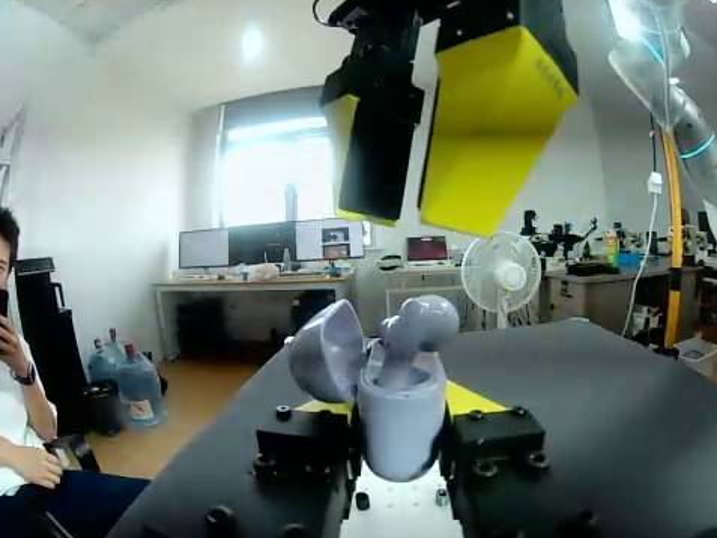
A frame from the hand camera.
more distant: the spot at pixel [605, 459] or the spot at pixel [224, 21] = spot at pixel [224, 21]
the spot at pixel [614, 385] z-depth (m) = 0.3
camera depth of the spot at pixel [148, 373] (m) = 1.5
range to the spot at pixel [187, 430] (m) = 1.4
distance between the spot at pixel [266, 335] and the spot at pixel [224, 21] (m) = 2.7
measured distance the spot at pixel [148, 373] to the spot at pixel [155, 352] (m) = 1.0
